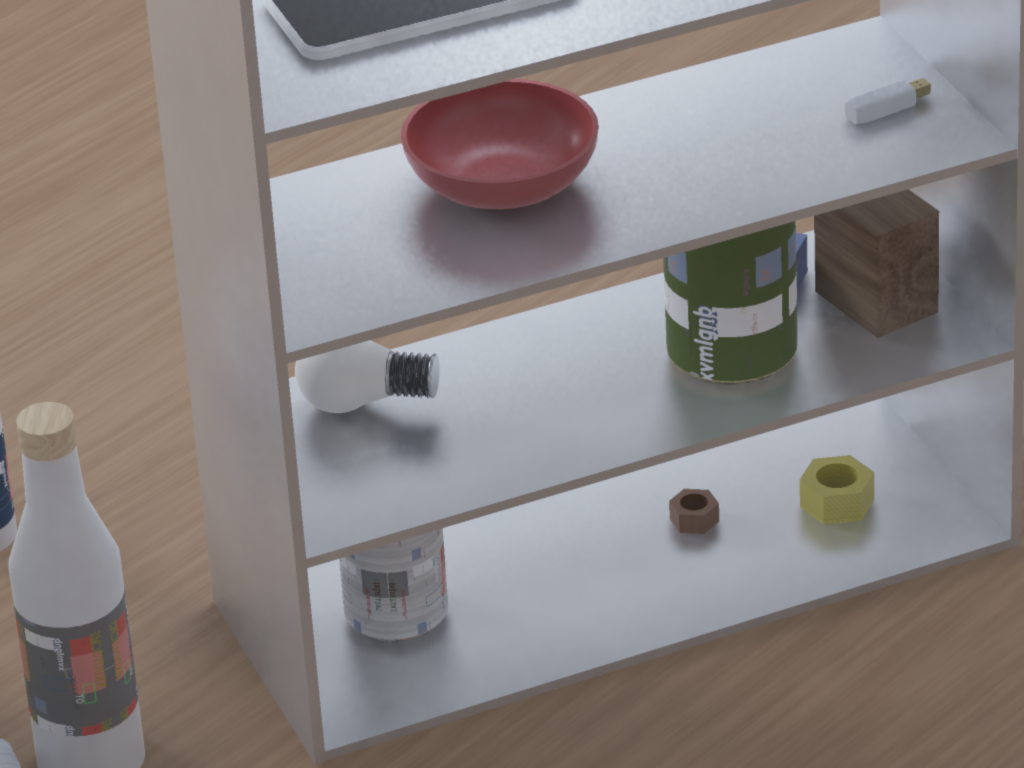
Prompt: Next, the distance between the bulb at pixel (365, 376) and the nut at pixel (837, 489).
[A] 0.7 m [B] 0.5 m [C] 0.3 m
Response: [C] 0.3 m

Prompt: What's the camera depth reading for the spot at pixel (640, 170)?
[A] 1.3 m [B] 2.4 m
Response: [B] 2.4 m

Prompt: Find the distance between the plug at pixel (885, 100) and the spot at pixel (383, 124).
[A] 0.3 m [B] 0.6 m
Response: [B] 0.6 m

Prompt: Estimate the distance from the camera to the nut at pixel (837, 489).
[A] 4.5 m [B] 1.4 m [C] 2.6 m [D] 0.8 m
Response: [C] 2.6 m

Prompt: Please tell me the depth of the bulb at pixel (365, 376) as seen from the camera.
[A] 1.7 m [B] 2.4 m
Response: [B] 2.4 m

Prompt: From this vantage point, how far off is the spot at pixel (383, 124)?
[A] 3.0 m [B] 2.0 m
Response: [A] 3.0 m

